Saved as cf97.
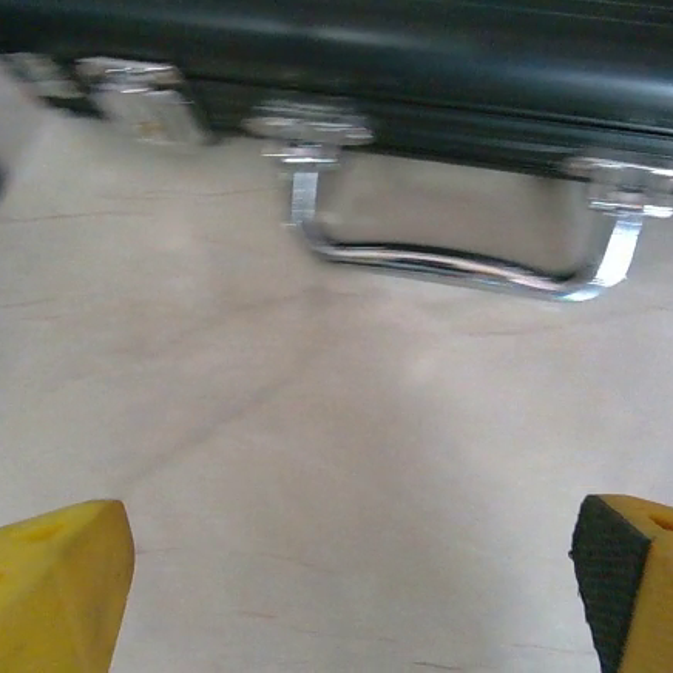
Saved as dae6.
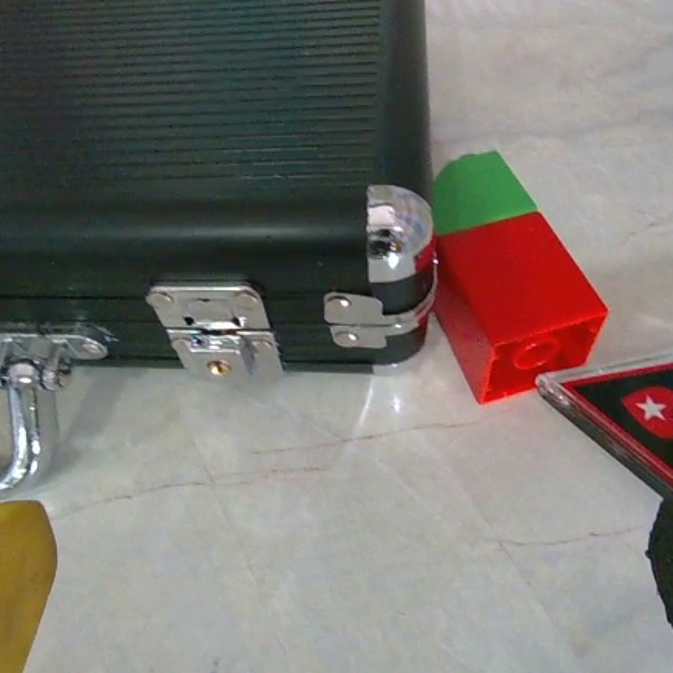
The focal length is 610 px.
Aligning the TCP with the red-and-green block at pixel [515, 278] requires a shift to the right.
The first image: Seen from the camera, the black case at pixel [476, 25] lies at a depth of 147 mm.
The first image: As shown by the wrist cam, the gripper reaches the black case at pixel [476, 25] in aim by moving up.
